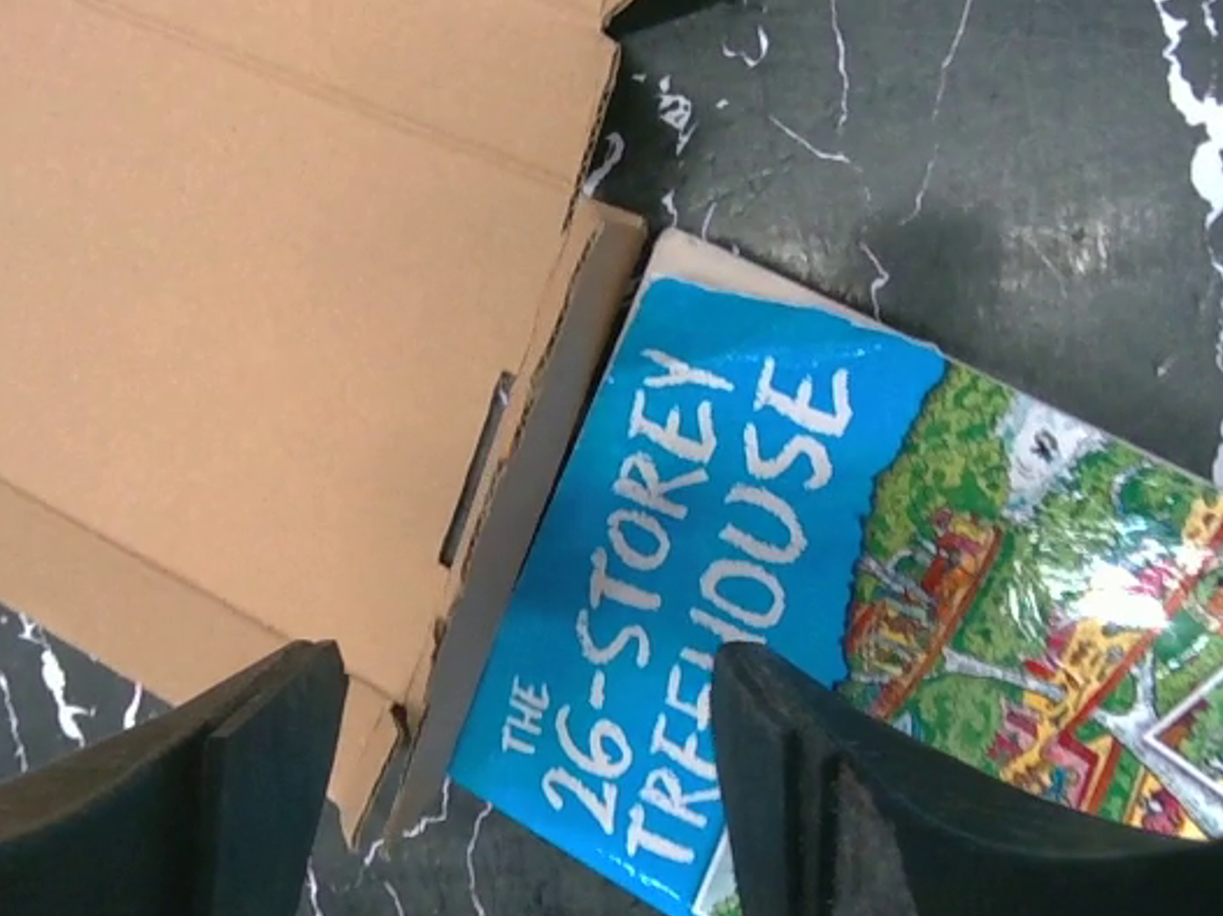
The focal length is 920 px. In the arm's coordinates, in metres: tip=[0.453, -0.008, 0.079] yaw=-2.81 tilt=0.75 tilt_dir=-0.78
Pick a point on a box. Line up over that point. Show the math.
Box: pixel (198, 263)
Going straight down, the gripper lands at: (593, 596)
Offset right in the picture ≈ -0.110 m
Offset up in the picture ≈ 0.067 m
Picture right, in the arm's axes = (cos(yaw), sin(yaw)) = (cos(-2.81), sin(-2.81)) = (-0.946, -0.326)
Picture up, in the arm's axes = (-sin(yaw), cos(yaw)) = (0.326, -0.946)
Move = offset right × picture right + offset up × picture up = -0.110 × (-0.946, -0.326) + 0.067 × (0.326, -0.946) = (0.126, -0.028) m
Goal = tip + move = (0.453, -0.008) + (0.126, -0.028) = (0.579, -0.036) m
Distance to move = √(0.126² + (-0.028)²) = 0.129 m
Already lined up (within 0.02 m)? 0.129 ≥ 0.02, so no
